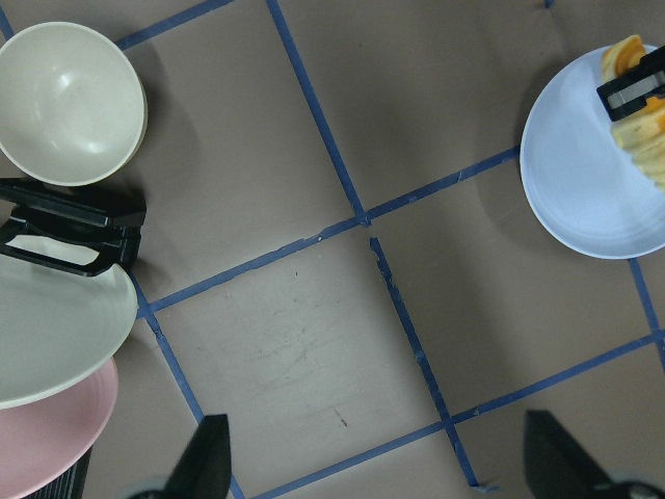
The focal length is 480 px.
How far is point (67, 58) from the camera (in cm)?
43.4
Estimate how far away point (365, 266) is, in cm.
49.3
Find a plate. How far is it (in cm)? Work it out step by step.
Pixel: (589, 197)
Edge pixels: (550, 81), (620, 258)
Size in pixels = √((620 − 550)² + (258 − 81)²) = 190 px
Physical size ≈ 18.6 cm
Depth = focal length × physical size ÷ size in pixels = 480 × 18.6 ÷ 190 = 47.0 cm
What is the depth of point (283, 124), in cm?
46.9
